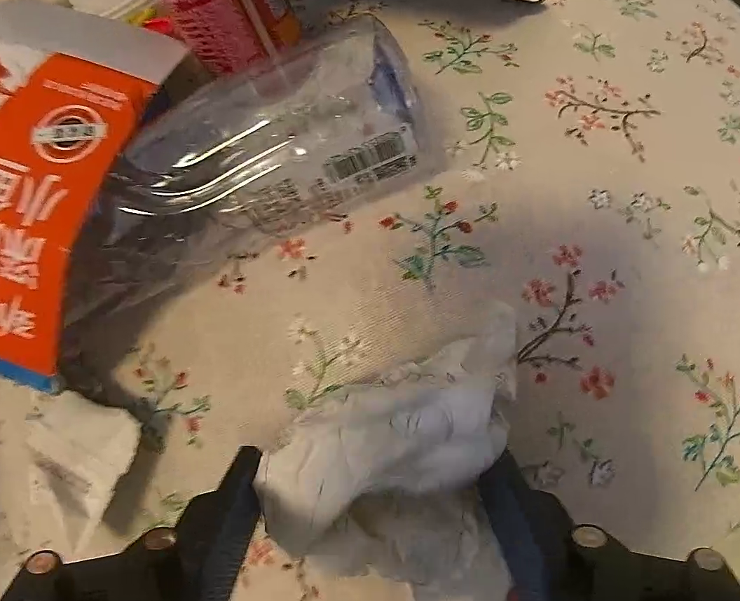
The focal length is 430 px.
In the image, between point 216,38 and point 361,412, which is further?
point 216,38

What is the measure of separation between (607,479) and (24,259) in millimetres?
196

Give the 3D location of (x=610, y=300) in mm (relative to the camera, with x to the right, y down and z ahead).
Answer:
(82, -1, 132)

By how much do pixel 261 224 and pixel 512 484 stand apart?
0.111m

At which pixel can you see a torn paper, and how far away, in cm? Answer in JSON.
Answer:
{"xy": [85, 467], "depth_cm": 12.9}

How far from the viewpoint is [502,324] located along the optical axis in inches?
5.14

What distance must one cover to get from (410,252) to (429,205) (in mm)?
21

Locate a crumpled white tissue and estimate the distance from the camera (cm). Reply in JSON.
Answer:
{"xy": [414, 439], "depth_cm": 9.3}

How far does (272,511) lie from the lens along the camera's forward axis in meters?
0.094

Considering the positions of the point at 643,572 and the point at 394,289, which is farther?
the point at 394,289

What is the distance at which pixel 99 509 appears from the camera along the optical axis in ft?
0.413

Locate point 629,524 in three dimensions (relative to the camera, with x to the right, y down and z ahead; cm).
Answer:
(8.4, 7.0, 10.6)

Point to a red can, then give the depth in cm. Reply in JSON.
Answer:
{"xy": [225, 5], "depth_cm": 13.6}

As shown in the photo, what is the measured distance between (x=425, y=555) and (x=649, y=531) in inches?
3.08

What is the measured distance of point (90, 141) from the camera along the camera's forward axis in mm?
114

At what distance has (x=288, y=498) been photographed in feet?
0.300

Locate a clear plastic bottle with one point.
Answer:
(274, 145)

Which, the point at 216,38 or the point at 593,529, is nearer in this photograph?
the point at 593,529

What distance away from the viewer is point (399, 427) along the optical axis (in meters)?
0.094

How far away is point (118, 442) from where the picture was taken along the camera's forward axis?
5.30 inches

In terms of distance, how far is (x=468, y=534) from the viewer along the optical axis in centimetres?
9.9
